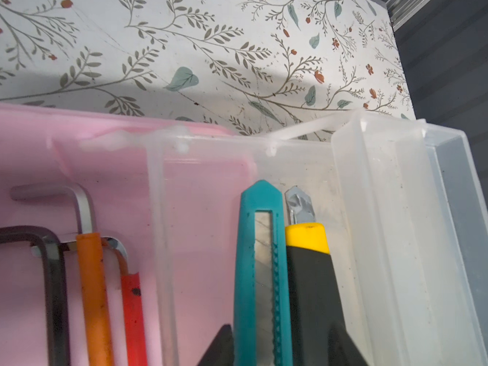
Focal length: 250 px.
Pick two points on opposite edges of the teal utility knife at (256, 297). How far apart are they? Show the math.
True span ≈ 2.8 cm
Edges: (234, 297), (288, 297)
Span in the image = 288 - 234 = 54 px
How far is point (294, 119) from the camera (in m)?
0.277
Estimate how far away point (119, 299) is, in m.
0.159
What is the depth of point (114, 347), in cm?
15.3
